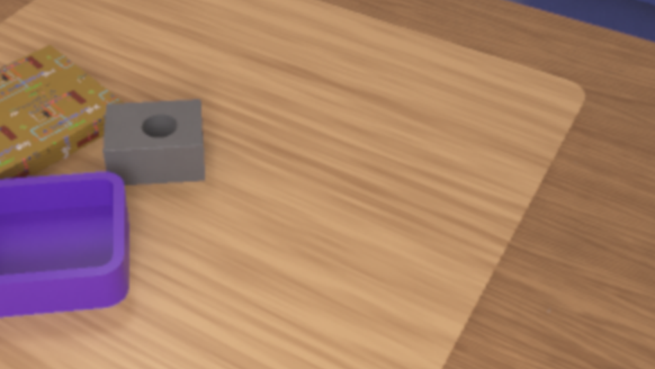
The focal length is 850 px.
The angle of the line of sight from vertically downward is 45°.
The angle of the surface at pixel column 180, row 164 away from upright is 0°.
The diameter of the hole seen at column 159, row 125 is 2.2 cm.
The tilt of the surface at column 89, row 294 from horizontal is 90°.
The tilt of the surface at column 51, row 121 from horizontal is 0°.
